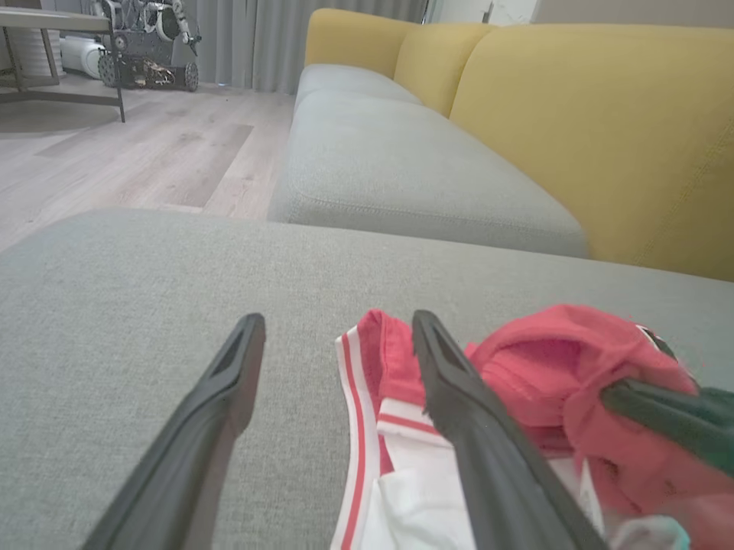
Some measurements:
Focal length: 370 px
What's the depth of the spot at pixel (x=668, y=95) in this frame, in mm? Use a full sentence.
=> The spot at pixel (x=668, y=95) sits 636 mm from the camera.
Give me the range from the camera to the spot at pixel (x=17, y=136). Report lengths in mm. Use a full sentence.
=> The spot at pixel (x=17, y=136) sits 1456 mm from the camera.
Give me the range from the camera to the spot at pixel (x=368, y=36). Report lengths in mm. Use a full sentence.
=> From the viewpoint of this photo, the spot at pixel (x=368, y=36) is 2512 mm away.
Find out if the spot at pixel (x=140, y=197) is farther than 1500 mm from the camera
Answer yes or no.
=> no
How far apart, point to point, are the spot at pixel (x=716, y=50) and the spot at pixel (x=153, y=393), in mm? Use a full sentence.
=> The segment joining the spot at pixel (x=716, y=50) and the spot at pixel (x=153, y=393) has a length of 864 mm.
